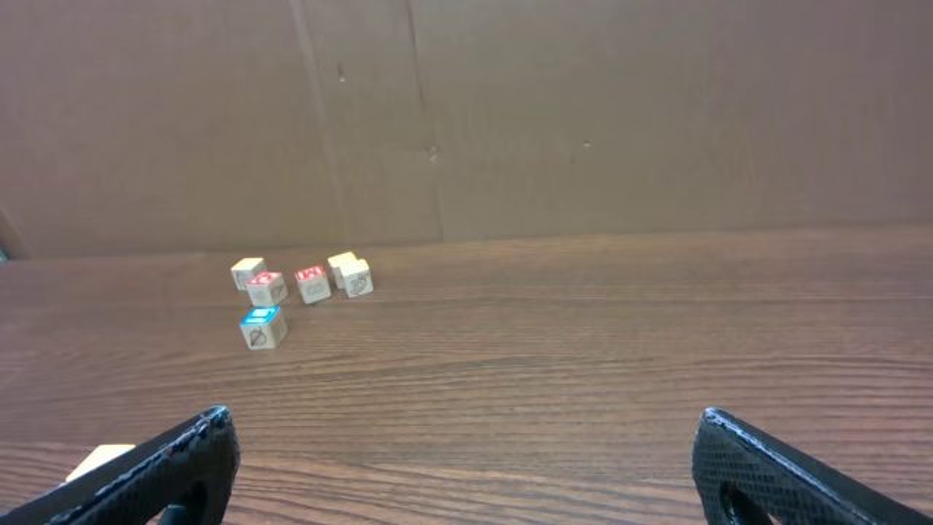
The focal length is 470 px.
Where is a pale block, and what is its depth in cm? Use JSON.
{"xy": [267, 289], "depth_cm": 53.2}
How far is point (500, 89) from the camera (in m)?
0.56
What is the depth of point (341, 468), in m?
0.32
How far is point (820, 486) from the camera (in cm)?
6.3
